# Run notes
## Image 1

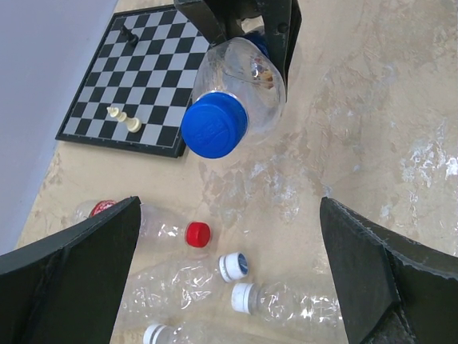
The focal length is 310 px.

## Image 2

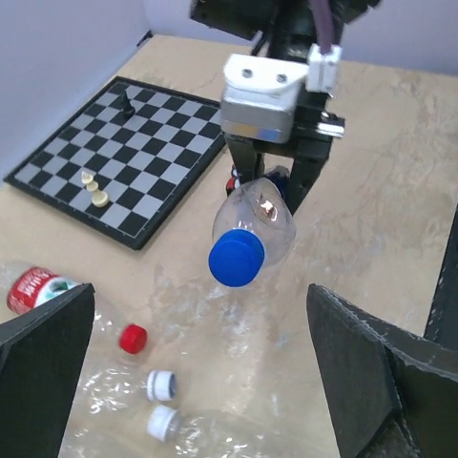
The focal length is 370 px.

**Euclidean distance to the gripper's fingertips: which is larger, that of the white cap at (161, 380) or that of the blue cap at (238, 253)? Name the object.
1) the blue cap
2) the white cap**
2

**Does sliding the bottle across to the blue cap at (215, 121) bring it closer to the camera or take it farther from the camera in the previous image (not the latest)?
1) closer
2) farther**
1

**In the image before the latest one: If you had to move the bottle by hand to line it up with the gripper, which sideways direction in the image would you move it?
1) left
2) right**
2

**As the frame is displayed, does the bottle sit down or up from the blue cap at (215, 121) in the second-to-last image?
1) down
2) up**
1

